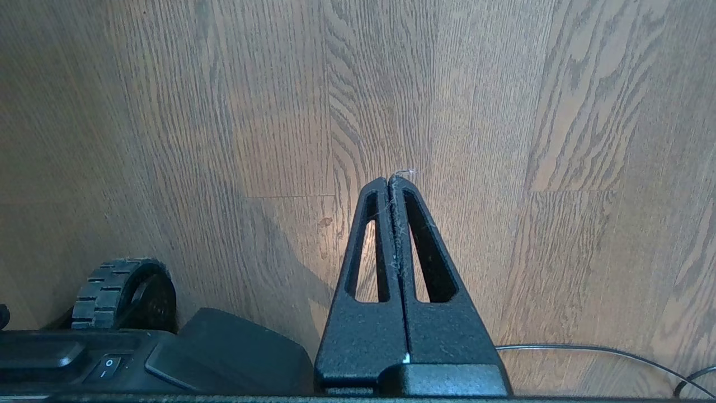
So how far away from us is the surface at (651, 63) in this picture? Use cm. A rough figure will do. Leave out the unit. 40
How far would I have to move to get from the surface at (290, 352) to the surface at (288, 222) in a straight line? Use cm. A rough figure will do. Leave out the unit. 20
Estimate the real-world distance between the surface at (276, 125) and the surface at (526, 284). Use cm. A rough figure will do. Leave out the unit. 41
Who's farther from the camera here, the surface at (232, 66) or the surface at (546, 270)? surface at (546, 270)
What's the distance between the surface at (546, 270) and the surface at (232, 66)? Use cm. A rough figure will do. Leave out the unit. 50
What's the camera depth reading for the surface at (526, 284)? Use cm. A rough figure will do. Leave out the unit. 52
The surface at (288, 222) is how far from the camera? Use cm. A rough figure will do. Leave out the unit. 50
